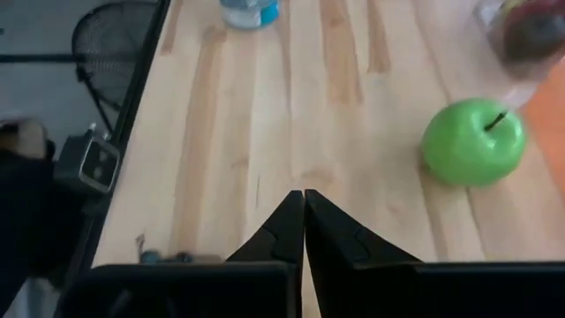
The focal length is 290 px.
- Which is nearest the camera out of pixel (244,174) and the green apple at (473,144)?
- the green apple at (473,144)
